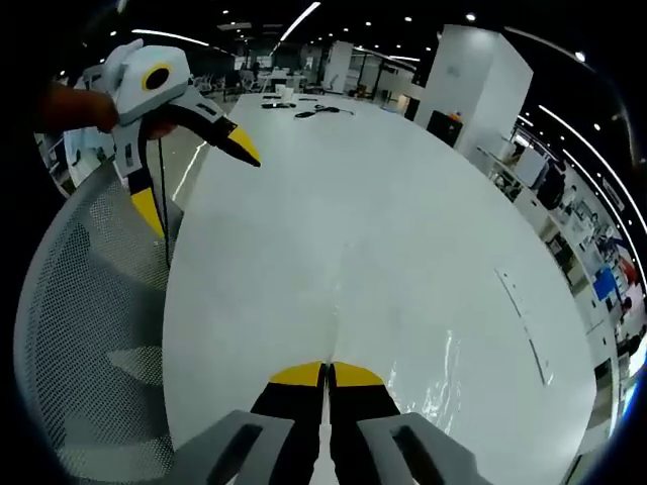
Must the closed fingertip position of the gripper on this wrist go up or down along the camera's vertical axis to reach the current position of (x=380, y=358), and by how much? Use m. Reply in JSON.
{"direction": "down", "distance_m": 0.054}

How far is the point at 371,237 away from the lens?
0.332 meters

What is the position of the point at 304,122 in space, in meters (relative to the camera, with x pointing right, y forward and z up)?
(-0.074, 0.672, 0.513)

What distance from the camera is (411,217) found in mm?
392

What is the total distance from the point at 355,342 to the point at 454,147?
295.5 cm

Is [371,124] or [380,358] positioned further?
[371,124]

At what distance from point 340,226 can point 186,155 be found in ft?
9.006

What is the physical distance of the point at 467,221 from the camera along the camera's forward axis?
0.447 metres

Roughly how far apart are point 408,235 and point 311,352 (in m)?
0.259

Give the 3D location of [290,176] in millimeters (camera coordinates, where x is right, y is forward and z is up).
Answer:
(-68, 403, 170)

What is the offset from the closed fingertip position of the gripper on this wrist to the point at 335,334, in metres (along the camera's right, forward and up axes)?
(0.000, 0.097, -0.027)

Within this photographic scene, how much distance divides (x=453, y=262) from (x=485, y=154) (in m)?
2.984

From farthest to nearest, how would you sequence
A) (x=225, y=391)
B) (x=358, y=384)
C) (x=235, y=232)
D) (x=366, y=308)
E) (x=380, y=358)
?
(x=235, y=232), (x=366, y=308), (x=380, y=358), (x=225, y=391), (x=358, y=384)

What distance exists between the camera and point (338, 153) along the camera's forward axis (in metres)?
0.522

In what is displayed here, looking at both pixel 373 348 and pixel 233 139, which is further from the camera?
pixel 373 348

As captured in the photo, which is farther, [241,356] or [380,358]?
[380,358]

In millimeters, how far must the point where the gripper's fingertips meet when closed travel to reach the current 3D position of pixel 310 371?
38

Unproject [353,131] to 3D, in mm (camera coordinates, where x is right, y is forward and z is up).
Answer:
(107, 690, 482)

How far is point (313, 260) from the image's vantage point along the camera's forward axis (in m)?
0.283

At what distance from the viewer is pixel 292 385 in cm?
8.1

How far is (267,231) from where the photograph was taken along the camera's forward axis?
29.9cm

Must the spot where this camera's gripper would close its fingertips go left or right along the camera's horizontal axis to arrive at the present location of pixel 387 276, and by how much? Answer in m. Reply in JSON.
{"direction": "right", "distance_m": 0.077}

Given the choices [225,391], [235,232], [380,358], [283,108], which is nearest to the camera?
[225,391]

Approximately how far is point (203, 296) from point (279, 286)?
94 mm

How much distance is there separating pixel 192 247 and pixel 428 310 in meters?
0.340

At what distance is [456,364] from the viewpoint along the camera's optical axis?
0.219 metres

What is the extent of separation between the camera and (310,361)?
0.202m
